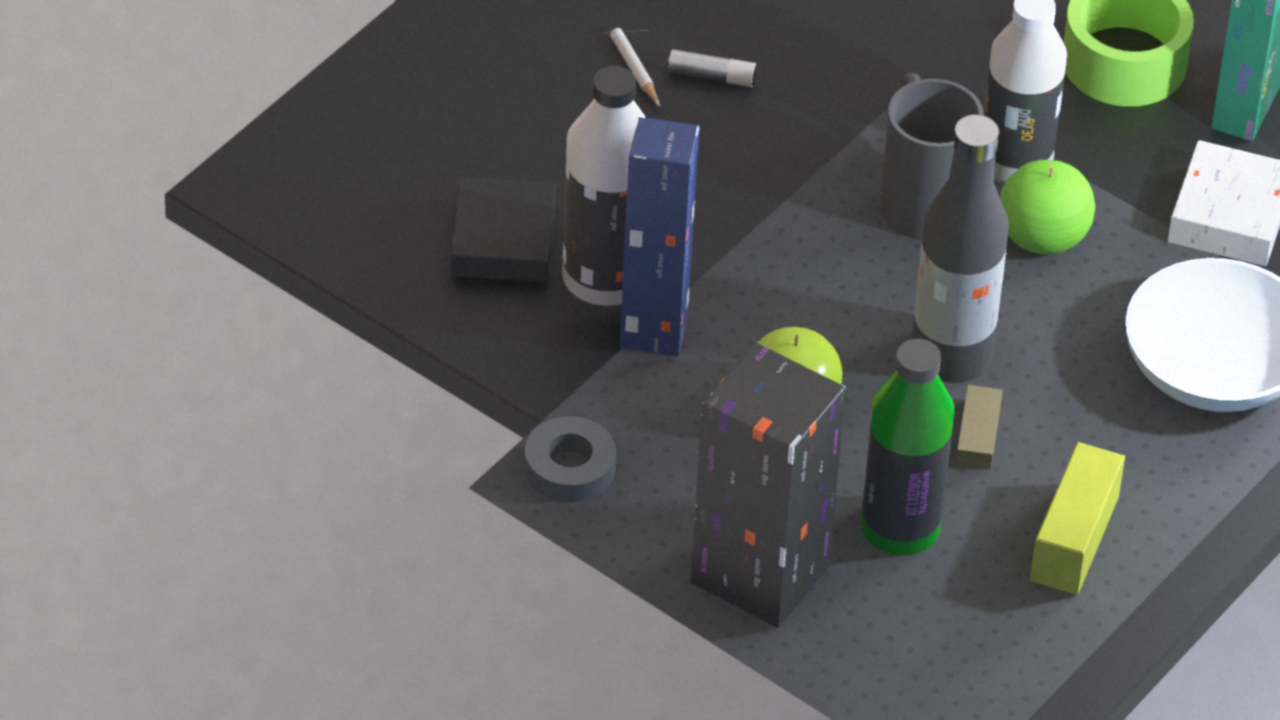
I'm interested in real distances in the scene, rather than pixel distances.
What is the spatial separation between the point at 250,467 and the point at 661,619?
0.407 meters

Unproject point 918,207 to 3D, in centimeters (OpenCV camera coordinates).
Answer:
(20.6, -11.3, 402.6)

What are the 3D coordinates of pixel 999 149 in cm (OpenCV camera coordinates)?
(26.9, -15.7, 407.5)

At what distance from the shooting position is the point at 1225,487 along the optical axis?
389.8cm

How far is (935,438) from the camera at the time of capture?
3759 millimetres

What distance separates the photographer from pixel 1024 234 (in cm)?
401.1

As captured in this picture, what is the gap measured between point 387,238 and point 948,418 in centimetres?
50.1

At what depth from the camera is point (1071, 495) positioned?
3.826 metres

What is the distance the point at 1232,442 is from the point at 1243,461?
0.063 feet

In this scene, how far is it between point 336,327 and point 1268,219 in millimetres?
1260

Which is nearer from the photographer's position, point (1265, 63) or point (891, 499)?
point (891, 499)

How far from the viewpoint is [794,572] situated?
377.3 centimetres

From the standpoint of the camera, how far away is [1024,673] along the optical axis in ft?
12.394

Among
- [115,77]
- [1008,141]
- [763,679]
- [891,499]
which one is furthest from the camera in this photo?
[115,77]

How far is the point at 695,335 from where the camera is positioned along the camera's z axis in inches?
156.66

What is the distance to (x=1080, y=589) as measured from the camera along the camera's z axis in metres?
3.830

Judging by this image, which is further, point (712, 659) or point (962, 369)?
point (712, 659)
